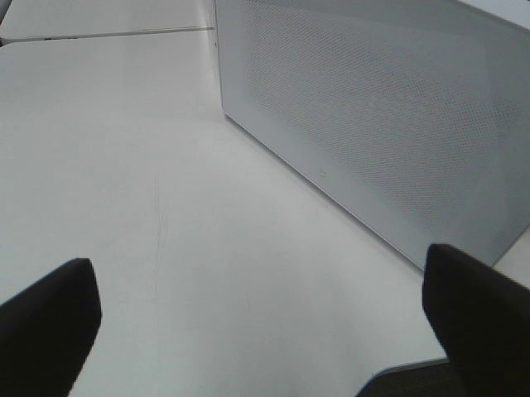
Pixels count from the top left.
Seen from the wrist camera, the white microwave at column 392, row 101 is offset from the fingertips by 4 inches to the right.
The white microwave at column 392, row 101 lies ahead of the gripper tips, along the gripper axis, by 8 inches.
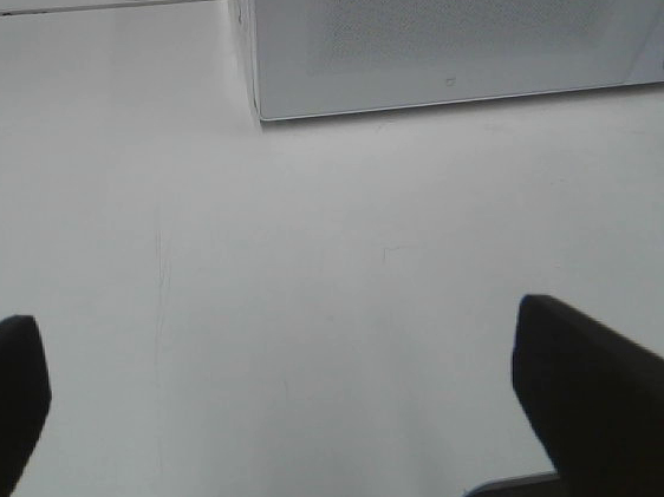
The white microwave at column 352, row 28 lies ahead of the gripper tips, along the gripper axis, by 15 inches.
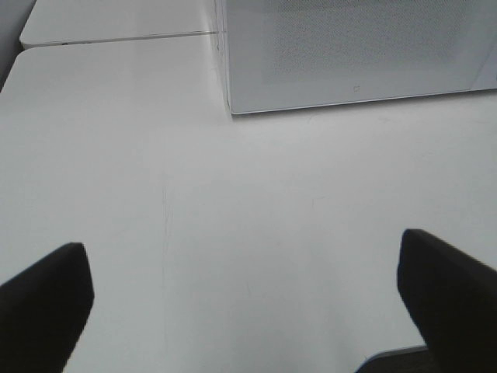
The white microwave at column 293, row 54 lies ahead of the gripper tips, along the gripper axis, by 14 inches.
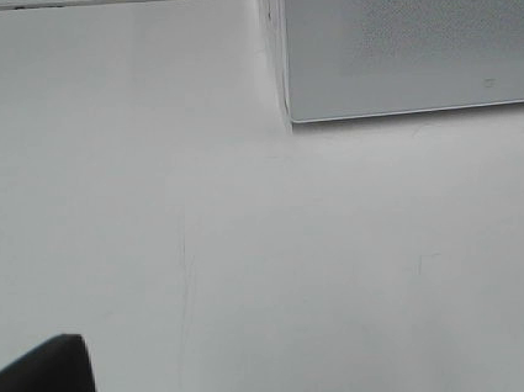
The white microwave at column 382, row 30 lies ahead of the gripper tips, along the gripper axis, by 15 inches.
